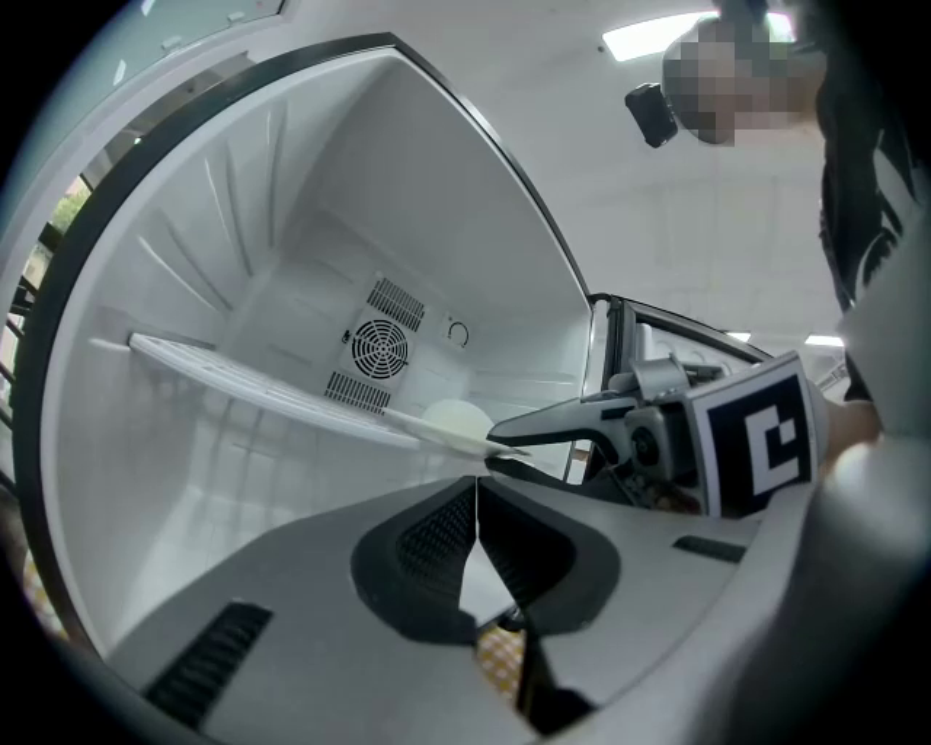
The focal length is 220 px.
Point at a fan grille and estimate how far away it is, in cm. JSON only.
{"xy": [380, 345], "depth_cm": 28.6}
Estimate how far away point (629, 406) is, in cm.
12.1
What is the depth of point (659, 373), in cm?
10.4
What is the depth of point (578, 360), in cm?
27.9
